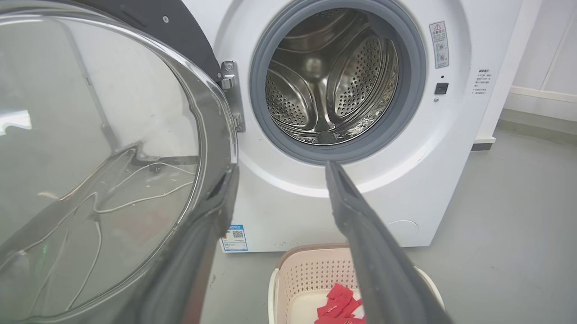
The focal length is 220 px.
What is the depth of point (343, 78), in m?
0.777
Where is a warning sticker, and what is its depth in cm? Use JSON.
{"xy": [437, 29], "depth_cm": 37.9}
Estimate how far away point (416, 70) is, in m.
0.413
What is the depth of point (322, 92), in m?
0.809
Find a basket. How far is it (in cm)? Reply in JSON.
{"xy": [315, 267], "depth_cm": 53.7}
